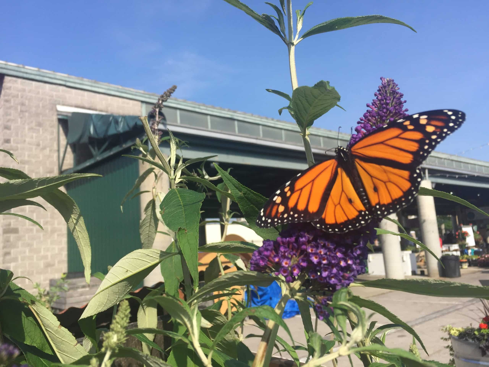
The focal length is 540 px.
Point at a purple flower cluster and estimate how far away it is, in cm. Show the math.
Position in the image: (315, 255)
Edge pixels: (252, 257), (366, 254)
Apparent size = sqrt((366 - 252)**2 + (257 - 254)**2) = 114 px
Physical size ~ 4.1 cm
Distance = focal length * physical size / apparent size = 540 * 4.1 / 114 = 19.4 cm
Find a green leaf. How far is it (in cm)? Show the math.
Position in the image: (349, 24)
Edge pixels: (299, 39), (410, 26)
Apparent size = sqrt((410 - 299)**2 + (39 - 26)**2) = 112 px
Physical size ~ 5.0 cm
Distance = focal length * physical size / apparent size = 540 * 5.0 / 112 = 24.1 cm
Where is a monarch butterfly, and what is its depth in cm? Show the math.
Position in the image: (363, 175)
Edge pixels: (262, 227), (464, 118)
Apparent size = sqrt((464 - 262)**2 + (227 - 118)**2) = 230 px
Physical size ~ 10.3 cm
Distance = focal length * physical size / apparent size = 540 * 10.3 / 230 = 24.2 cm
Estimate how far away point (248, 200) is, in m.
0.214
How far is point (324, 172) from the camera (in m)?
0.245
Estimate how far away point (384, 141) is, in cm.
24.4
